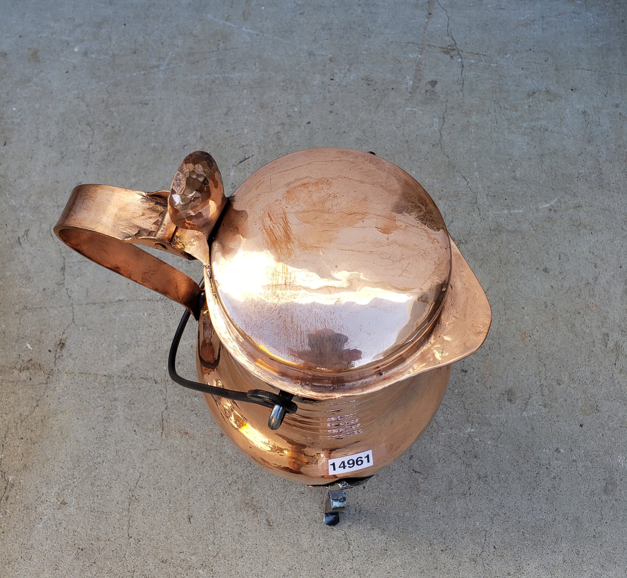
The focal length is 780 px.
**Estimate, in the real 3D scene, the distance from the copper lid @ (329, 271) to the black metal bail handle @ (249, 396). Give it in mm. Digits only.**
113

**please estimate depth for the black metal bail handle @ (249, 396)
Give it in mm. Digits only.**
568

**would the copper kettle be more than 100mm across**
Yes.

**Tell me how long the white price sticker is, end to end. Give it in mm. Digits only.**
38

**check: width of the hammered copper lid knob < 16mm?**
No.

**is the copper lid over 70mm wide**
Yes.

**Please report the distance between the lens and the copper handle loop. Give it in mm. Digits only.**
550

